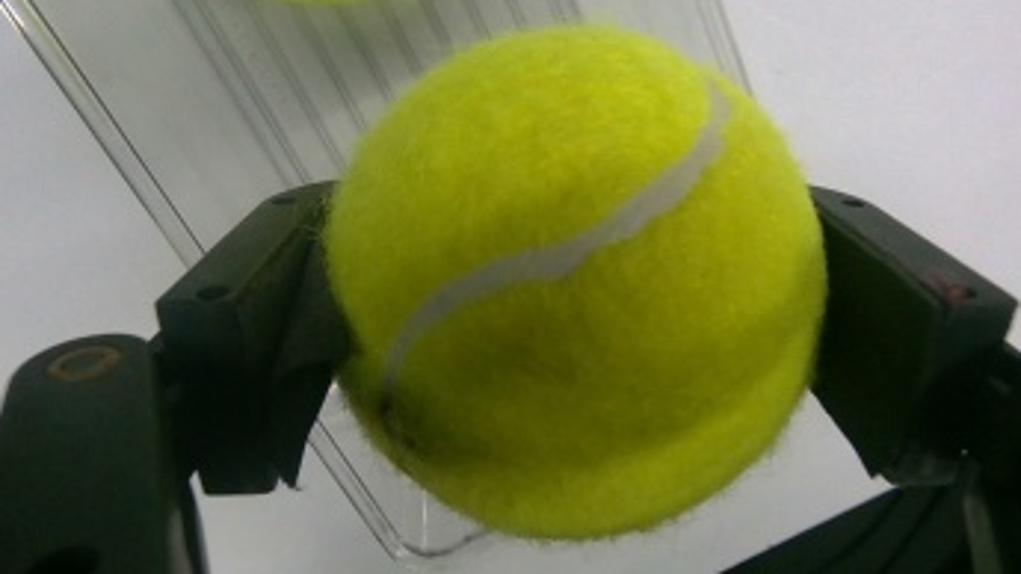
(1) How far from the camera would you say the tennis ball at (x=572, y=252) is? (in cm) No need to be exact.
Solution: 7
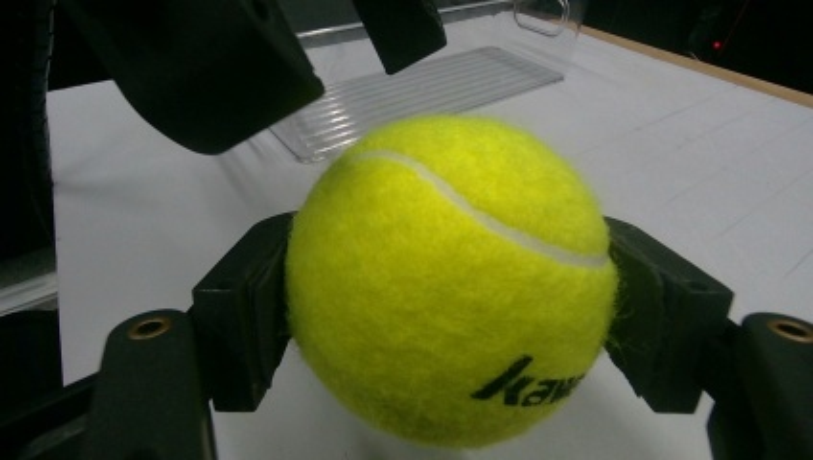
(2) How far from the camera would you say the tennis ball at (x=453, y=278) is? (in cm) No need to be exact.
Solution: 5
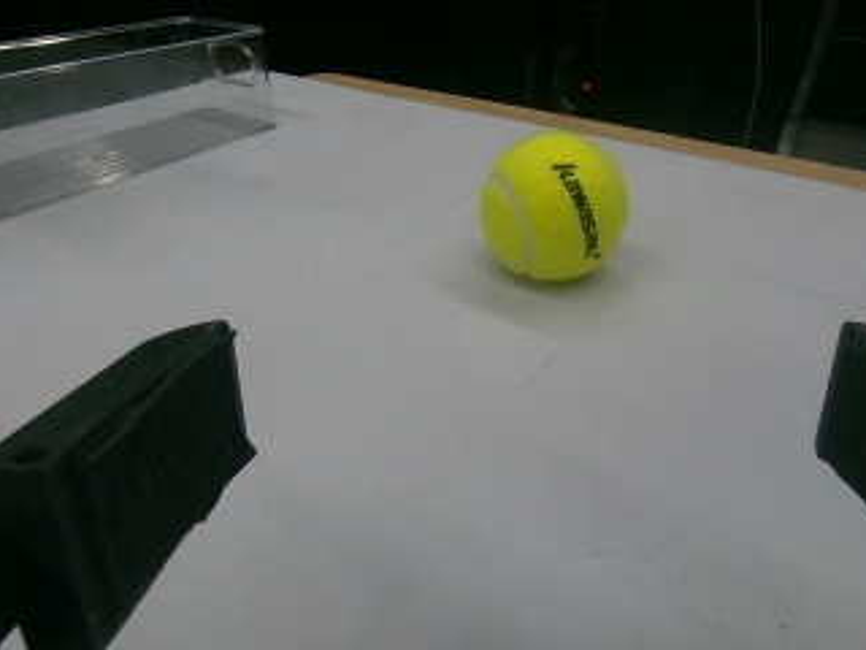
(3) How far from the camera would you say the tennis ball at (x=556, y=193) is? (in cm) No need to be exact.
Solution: 24
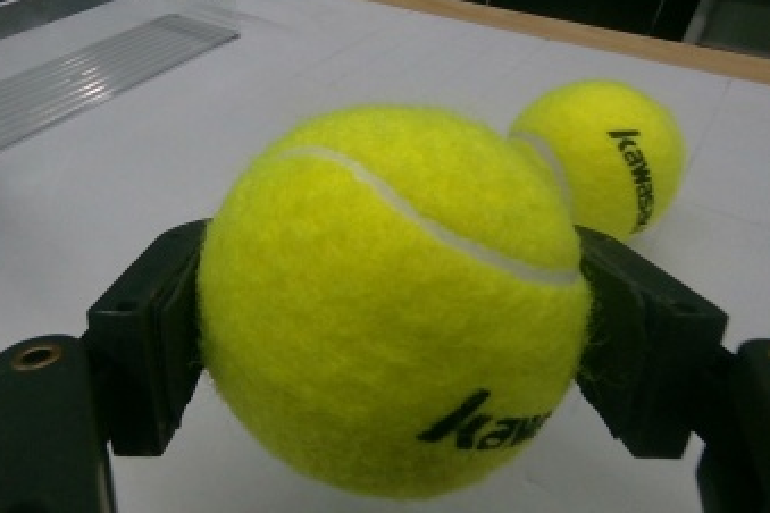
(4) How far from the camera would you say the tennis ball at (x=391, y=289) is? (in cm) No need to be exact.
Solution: 5
